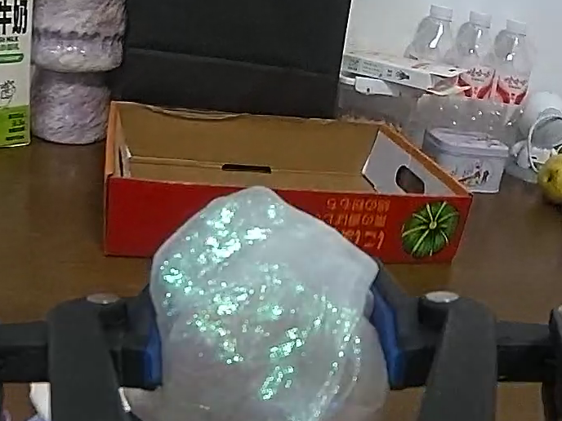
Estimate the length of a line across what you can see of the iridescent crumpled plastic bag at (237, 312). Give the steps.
True size ≈ 4.3 cm
Edges: (155, 310), (367, 317)
Size in the image = √((367 - 155)² + (317 - 310)²) = 212 px
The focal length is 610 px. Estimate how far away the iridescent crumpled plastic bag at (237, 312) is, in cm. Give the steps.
Distance from the camera = focal length · true size / size in the image = 610 · 4.3 / 212 = 12.4 cm
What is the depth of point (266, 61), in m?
0.728
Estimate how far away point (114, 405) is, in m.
0.069
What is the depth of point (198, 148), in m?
0.717
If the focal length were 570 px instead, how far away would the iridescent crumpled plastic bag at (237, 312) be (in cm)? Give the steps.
Distance from the camera = focal length · true size / size in the image = 570 · 4.3 / 212 = 11.6 cm
